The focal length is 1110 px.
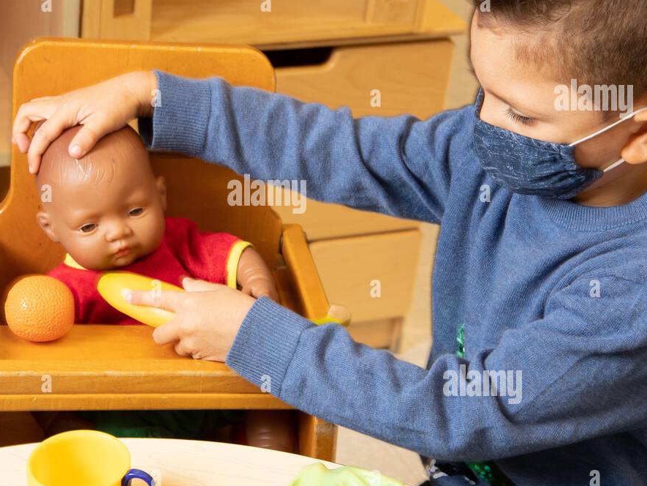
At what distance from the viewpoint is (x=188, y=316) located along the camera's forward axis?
3.61 ft

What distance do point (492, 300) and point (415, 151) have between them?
22 centimetres

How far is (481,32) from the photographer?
1.04 metres

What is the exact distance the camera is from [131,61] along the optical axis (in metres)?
1.28

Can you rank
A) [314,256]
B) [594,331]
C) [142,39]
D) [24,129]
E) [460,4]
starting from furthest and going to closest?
1. [460,4]
2. [314,256]
3. [142,39]
4. [24,129]
5. [594,331]

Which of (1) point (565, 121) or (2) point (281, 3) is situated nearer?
(1) point (565, 121)

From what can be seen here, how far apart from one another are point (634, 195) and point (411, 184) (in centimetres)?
29

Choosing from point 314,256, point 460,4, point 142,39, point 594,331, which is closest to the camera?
point 594,331

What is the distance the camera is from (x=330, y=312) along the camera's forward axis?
1.24 m

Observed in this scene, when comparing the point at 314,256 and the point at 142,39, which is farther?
the point at 314,256

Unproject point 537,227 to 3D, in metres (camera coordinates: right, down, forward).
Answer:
(0.22, -0.02, 1.15)

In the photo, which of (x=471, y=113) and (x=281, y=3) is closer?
(x=471, y=113)

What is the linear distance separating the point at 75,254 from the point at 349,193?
12.9 inches

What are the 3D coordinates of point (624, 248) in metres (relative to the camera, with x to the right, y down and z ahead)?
(0.28, 0.01, 1.06)

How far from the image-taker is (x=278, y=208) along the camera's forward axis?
6.54 feet

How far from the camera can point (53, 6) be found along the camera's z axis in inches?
64.4

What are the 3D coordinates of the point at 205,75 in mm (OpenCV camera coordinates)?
(-140, -200, 1314)

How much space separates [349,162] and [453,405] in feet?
1.19

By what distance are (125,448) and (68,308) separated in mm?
367

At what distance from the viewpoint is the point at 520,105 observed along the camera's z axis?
3.41 feet

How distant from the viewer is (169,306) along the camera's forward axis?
115 cm

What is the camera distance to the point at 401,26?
74.0 inches

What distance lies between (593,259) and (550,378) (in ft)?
0.43
